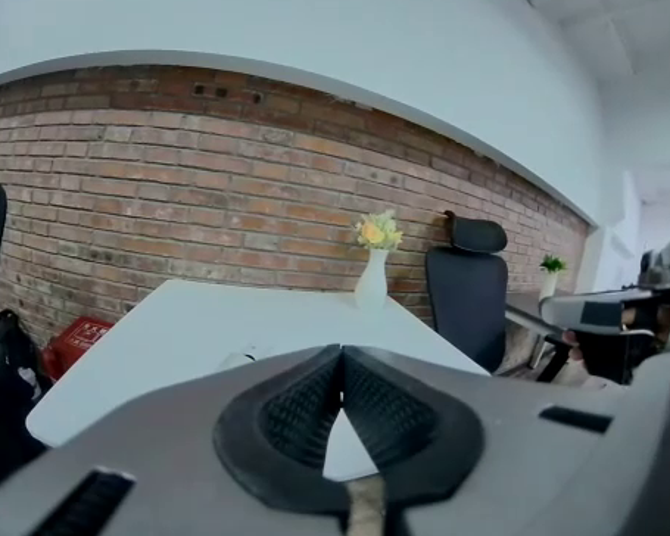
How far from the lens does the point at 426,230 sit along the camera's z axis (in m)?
0.891

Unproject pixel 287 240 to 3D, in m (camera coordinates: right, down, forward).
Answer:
(-0.160, -0.091, 0.740)

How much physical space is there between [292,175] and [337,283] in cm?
42.0

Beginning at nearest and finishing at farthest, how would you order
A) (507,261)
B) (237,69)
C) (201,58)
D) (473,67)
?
(201,58), (237,69), (473,67), (507,261)

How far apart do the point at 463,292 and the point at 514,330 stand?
1.165 metres

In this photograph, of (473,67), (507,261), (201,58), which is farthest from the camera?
(507,261)

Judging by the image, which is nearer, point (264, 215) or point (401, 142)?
point (264, 215)

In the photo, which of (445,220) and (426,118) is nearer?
(426,118)

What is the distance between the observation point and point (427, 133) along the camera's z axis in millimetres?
773

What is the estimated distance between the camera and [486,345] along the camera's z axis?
84.1cm

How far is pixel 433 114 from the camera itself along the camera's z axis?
61.8 centimetres

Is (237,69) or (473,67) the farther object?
(473,67)

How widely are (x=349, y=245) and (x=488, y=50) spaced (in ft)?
3.640

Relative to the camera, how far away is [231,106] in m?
0.566

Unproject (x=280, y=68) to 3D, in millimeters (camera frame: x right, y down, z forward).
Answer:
(-161, -561, 474)

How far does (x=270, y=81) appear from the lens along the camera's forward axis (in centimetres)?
57.0

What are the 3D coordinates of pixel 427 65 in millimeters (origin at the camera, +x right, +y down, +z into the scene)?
(331, -707, 558)

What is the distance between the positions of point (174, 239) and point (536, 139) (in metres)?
1.715

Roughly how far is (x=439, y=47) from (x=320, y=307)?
1049 mm

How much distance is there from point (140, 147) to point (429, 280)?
107.9cm

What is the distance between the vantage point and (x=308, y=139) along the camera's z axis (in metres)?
0.664

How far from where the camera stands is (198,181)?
0.608 m

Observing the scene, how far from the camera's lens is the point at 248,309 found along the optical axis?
0.600 metres
